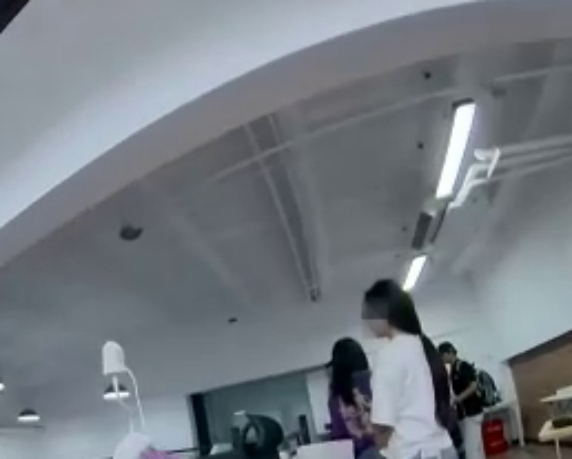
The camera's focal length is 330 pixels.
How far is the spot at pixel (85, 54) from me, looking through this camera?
about 1.68 metres
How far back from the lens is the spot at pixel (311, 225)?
about 4.43 metres
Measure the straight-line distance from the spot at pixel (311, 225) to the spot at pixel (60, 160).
about 3.39 metres
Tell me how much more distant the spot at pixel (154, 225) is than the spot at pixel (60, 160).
about 2.16 metres
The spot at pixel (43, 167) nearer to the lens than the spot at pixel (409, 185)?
yes
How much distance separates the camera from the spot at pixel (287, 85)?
about 1.28 metres
